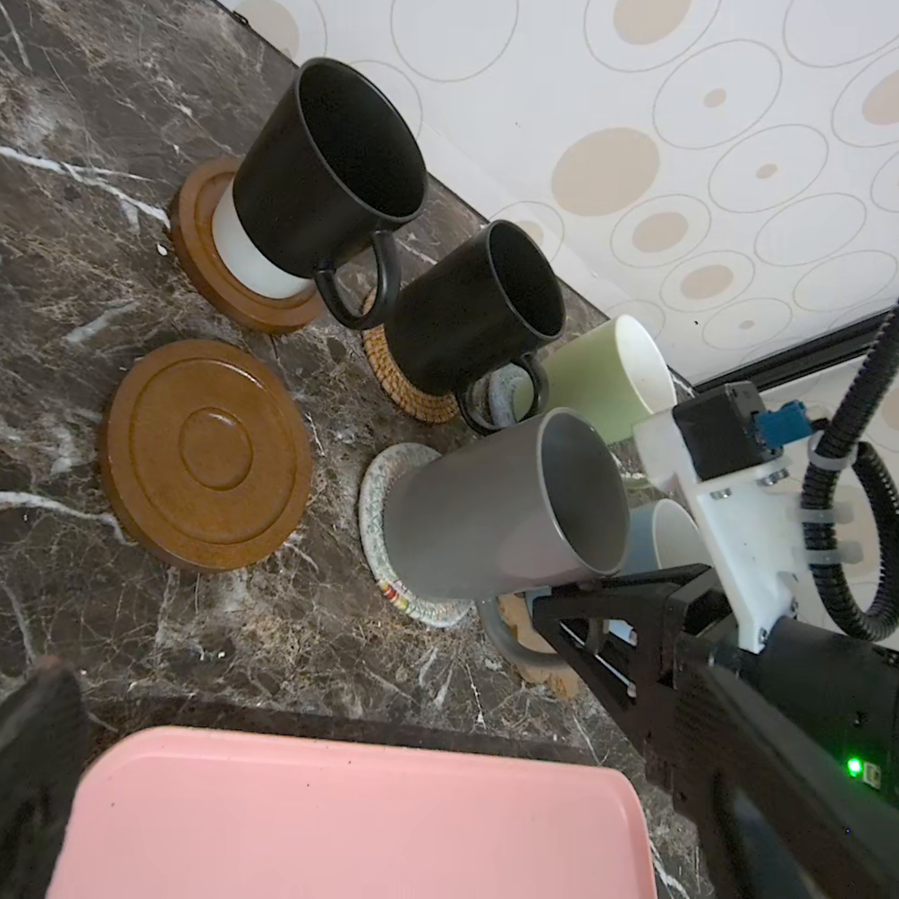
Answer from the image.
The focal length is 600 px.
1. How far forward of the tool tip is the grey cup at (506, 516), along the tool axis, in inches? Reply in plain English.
The fingertips would draw even with the grey cup at (506, 516) after a forward move of 6.5 inches.
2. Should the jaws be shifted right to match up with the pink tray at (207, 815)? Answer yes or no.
No.
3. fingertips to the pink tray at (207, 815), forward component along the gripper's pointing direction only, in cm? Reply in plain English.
The axial distance from the jaws to the pink tray at (207, 815) is 7.9 centimetres.
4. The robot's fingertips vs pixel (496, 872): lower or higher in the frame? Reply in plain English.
The robot's fingertips are higher in the frame.
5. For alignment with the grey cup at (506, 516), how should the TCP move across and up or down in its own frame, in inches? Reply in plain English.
The in-plane displacement from the gripper axis to the grey cup at (506, 516) amounts to 2.5 inches to the right and 4.0 inches down.
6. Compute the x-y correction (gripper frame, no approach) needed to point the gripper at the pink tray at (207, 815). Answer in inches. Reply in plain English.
Aligning the claw with the pink tray at (207, 815) in the gripper frame takes 2.7 inches to the left and 6.8 inches down.
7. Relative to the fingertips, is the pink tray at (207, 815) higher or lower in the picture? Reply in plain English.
The pink tray at (207, 815) is lower in the picture.
